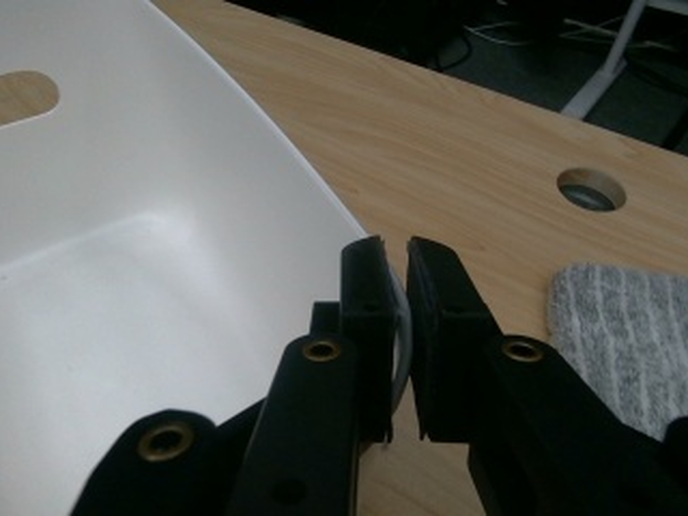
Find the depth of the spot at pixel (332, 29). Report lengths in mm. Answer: Approximately 1622 millimetres.
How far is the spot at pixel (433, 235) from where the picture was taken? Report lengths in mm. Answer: 314 millimetres from the camera.
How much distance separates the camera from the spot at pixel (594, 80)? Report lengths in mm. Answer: Somewhere near 1554 millimetres.
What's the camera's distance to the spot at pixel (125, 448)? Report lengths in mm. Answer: That's 57 millimetres.
